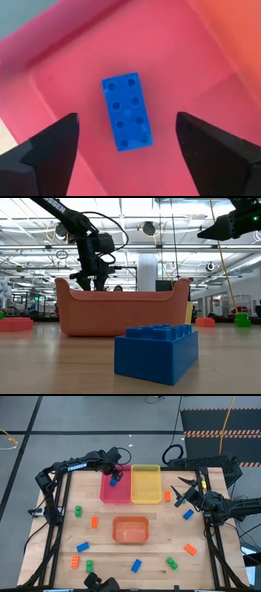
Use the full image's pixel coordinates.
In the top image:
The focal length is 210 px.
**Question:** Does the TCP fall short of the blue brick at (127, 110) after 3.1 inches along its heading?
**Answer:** Nope

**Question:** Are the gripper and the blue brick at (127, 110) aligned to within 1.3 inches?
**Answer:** Yep

